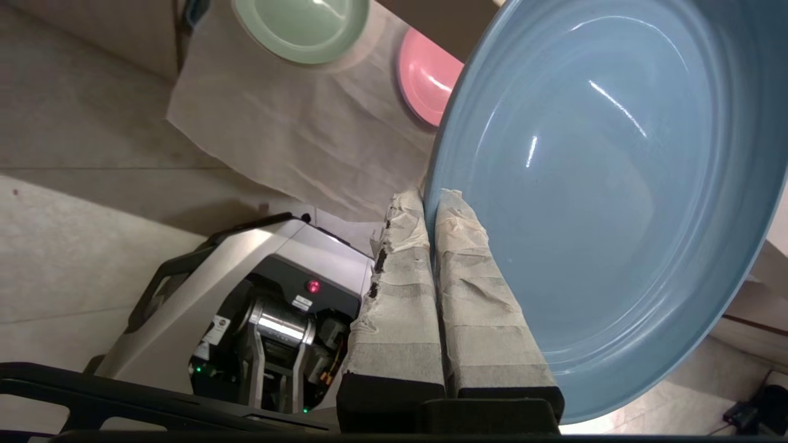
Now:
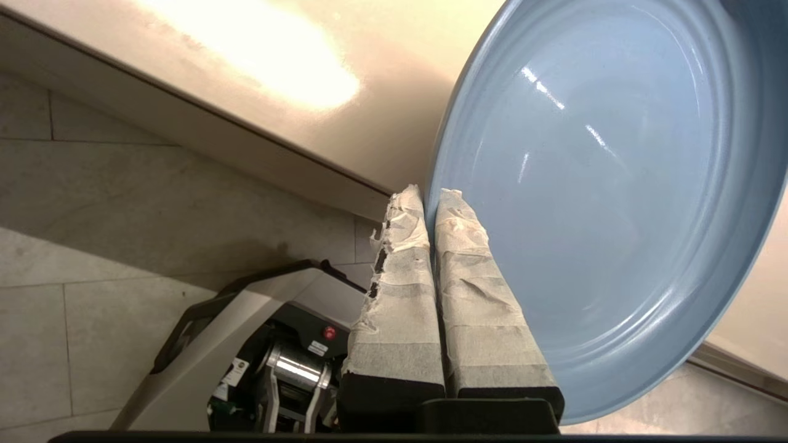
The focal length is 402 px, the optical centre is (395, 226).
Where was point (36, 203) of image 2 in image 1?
out of view
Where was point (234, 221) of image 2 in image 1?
[84, 108]
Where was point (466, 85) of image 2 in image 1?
moved
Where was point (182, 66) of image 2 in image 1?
out of view
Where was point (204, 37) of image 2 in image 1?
out of view
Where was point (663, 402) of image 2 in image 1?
hidden
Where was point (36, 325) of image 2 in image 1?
out of view
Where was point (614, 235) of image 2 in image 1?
out of view
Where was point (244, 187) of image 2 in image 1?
[95, 67]
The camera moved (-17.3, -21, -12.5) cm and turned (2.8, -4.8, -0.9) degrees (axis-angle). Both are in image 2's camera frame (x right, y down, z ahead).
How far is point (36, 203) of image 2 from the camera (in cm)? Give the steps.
Same point in image 1: out of view, so can't triangulate
Depth by eye ≈ 89.8 cm
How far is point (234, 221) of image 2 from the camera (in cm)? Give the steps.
Same point in image 1: (84, 108)
Lens distortion: small
Without the rotation = (84, 108) rotated by (-2.8, 4.8, 0.9) degrees = (140, 131)
Parallax in x = 140 − 234 = -94 px
Pixels from centre = 140 − 395 = -255 px
Depth = (focal length × move right − pixels from centre × move ahead) ÷ parallax = (402 × (-17.3) − (-255) × (-12.5)) ÷ (-94) = (-6954.6 − 3187.5) ÷ (-94) = -10142.1 ÷ (-94) = 107.9 cm
